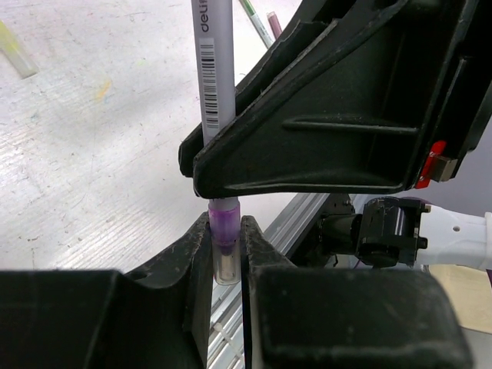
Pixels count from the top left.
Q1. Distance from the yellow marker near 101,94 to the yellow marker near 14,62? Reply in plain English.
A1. The vector from the yellow marker near 14,62 to the yellow marker near 101,94 has a length of 6.5 cm.

